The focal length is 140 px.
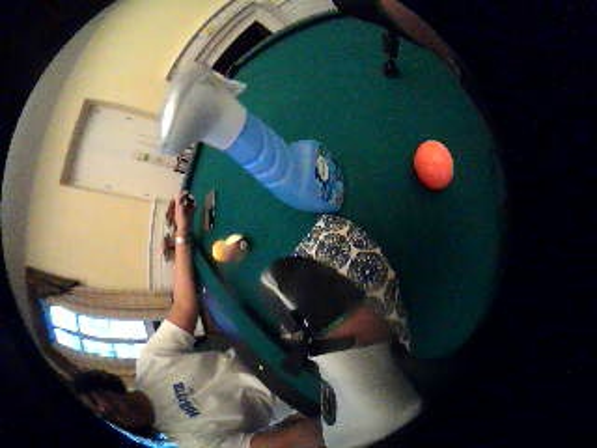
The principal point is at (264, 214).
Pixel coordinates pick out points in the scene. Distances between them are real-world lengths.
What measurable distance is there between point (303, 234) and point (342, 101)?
0.274 meters

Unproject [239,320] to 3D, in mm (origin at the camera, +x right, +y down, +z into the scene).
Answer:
(-55, 234, 271)

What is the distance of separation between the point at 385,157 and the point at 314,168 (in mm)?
132

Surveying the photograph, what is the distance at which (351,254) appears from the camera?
130mm

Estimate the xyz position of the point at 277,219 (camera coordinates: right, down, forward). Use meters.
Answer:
(0.025, 0.010, 0.294)

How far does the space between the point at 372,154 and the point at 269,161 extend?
17.6 centimetres

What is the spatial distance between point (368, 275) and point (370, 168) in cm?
15.4

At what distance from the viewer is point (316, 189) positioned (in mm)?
149

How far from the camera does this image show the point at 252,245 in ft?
1.092

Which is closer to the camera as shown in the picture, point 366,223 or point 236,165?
point 366,223

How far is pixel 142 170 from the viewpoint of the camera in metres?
2.001

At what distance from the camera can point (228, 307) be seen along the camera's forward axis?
0.999 ft

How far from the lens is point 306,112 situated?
276 millimetres

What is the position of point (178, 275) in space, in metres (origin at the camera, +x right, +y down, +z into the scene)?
(-0.312, 0.221, 0.447)

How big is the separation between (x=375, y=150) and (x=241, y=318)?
1.318 feet

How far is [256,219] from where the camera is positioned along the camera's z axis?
0.338m

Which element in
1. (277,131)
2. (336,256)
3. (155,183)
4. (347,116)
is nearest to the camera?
(336,256)

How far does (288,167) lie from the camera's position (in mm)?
127

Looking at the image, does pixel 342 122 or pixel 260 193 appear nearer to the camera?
pixel 342 122

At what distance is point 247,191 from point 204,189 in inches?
13.25

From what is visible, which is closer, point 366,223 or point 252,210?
point 366,223

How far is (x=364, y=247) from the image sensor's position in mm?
124

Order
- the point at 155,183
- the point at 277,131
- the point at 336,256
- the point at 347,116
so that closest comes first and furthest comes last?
the point at 336,256
the point at 347,116
the point at 277,131
the point at 155,183
